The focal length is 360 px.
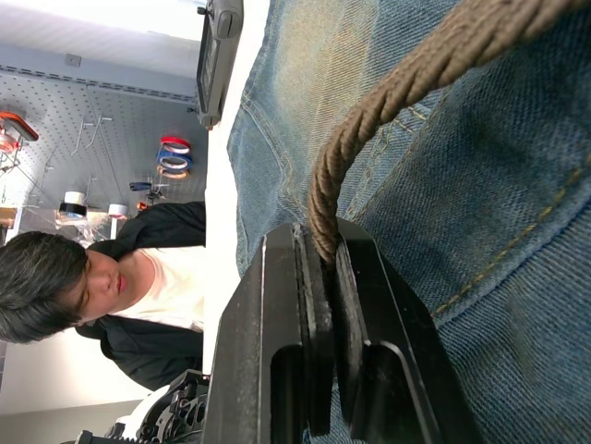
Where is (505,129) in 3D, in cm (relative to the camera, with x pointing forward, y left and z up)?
(7.8, -4.5, 1.9)

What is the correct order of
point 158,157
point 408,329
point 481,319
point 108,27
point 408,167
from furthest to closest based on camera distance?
1. point 158,157
2. point 108,27
3. point 408,167
4. point 481,319
5. point 408,329

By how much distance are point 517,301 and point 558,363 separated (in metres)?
0.013

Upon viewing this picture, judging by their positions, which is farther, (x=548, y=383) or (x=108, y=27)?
(x=108, y=27)

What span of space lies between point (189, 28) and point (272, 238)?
70.0 centimetres

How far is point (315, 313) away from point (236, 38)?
0.487 m

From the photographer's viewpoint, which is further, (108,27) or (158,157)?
(158,157)

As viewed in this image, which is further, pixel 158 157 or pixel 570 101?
pixel 158 157

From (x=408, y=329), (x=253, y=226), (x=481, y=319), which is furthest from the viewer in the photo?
(x=253, y=226)

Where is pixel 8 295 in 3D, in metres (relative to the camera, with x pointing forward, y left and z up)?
(0.663, 0.534, -0.141)

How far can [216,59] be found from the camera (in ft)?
1.639

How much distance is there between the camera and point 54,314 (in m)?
0.706

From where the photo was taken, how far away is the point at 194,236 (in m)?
0.987

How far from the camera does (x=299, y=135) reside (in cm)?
19.5

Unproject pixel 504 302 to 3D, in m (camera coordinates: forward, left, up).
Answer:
(0.076, -0.044, -0.018)

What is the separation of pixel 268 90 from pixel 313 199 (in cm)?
20.1

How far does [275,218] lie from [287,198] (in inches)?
0.65

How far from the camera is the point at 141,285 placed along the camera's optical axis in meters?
0.873

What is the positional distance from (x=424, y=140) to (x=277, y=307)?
6.3 cm

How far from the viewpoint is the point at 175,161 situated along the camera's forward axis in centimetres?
113.2

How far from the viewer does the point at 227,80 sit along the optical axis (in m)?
0.530

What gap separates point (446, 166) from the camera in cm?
9.1

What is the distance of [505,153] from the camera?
0.079 m
